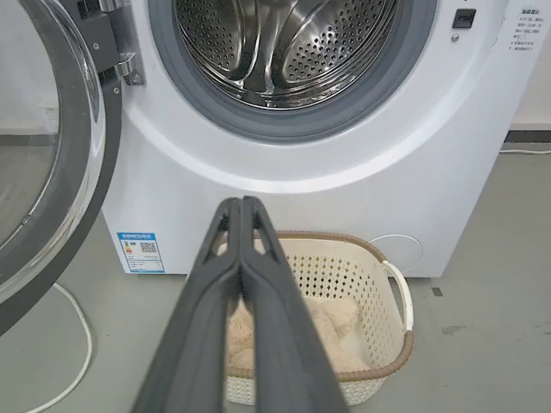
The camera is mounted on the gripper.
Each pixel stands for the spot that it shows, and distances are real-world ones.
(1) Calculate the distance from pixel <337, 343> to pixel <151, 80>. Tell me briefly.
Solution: Around 45.5 cm.
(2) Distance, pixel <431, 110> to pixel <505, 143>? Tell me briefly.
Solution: It's about 80.6 cm.
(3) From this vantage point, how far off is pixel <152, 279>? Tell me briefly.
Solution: Close to 72.2 cm.
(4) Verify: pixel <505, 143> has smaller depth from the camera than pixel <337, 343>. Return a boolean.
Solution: False
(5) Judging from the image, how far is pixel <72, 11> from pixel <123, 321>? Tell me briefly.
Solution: That's roughly 52.3 cm.
